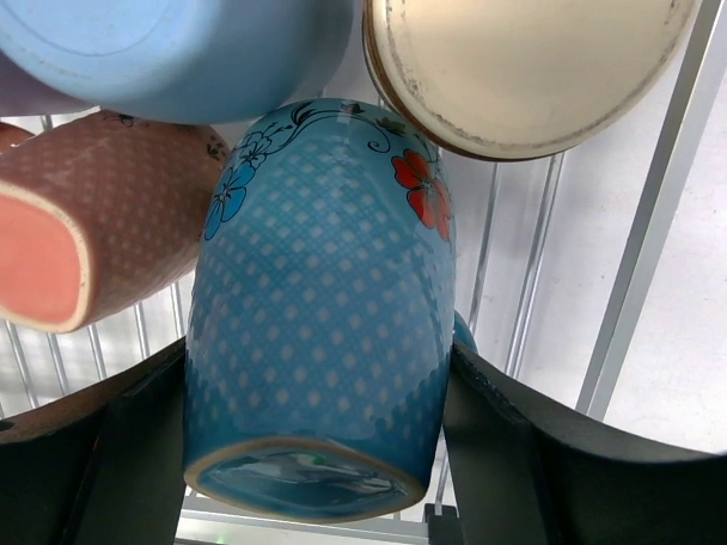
Operator: Were the mug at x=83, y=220 moved across to the gripper's other side, would it appear right of the gripper in the image?
Robot: yes
Operator: Moving your eyes downward from the top of the picture, which do you hit first: the mug or the light blue cup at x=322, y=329?
Robot: the mug
Operator: If a caption for this image read 'the mug is on the left, the light blue cup is on the right', would the caption contain an error?
Robot: no
